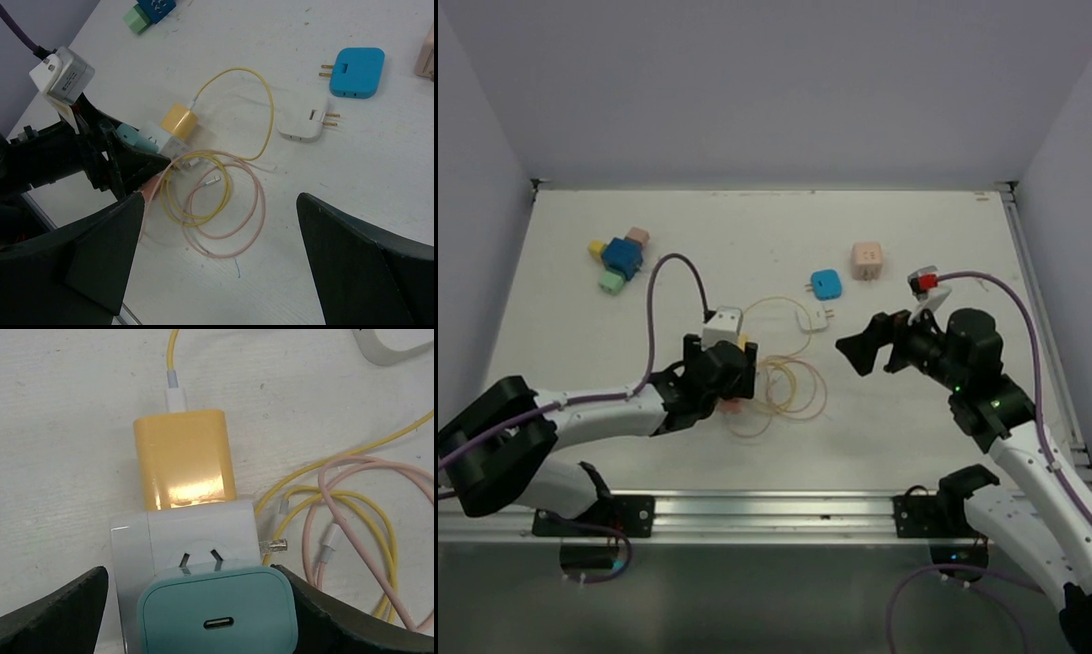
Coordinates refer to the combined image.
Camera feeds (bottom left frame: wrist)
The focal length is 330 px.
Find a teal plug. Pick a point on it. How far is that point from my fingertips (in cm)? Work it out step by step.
Where the fingertips would meet: at (189, 572), depth ≈ 14.8 cm
Teal plug: at (218, 625), depth ≈ 8.6 cm
Ahead = object depth − fingertip depth = 8.6 − 14.8 = -6.2 cm
Right of the fingertips ≈ 1.1 cm
Down from the fingertips ≈ 0.4 cm
Distance = √(ahead² + right² + down²) = √((-6.2)² + 1.1² + 0.4²) = 6.3 cm
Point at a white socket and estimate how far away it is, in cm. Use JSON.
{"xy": [172, 533], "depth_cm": 12.5}
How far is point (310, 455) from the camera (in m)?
0.20
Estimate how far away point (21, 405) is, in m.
0.19
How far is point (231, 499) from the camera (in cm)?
13.9
